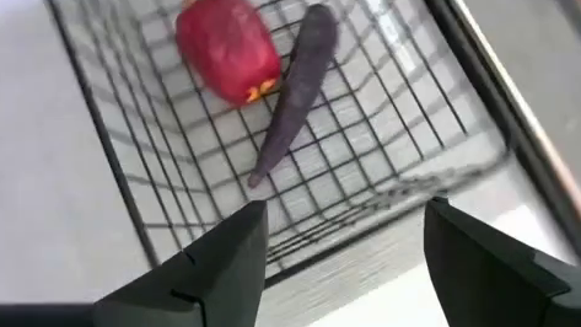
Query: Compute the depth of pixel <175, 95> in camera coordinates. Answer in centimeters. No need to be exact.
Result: Estimated at 35 cm.
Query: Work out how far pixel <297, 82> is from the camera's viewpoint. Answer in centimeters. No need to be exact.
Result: The camera is 33 cm from pixel <297, 82>.
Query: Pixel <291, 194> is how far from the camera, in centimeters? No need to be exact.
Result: 34 cm.
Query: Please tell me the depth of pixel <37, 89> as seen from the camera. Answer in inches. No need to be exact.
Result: About 14 in from the camera.
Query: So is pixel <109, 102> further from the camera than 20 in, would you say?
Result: nope
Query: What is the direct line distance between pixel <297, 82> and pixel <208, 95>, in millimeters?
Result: My estimate is 81 mm.
